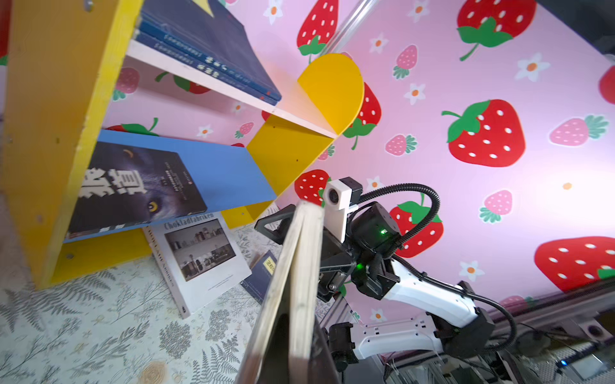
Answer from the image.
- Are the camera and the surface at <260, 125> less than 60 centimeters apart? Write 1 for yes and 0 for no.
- 0
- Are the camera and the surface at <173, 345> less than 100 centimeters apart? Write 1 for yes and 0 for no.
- 1
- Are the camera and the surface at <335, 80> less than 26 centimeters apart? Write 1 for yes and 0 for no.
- 0
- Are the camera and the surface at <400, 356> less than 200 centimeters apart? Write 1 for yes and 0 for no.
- 1
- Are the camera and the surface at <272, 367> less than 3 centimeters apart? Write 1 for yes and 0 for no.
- 0
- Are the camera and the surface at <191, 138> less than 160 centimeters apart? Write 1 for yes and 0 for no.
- 1
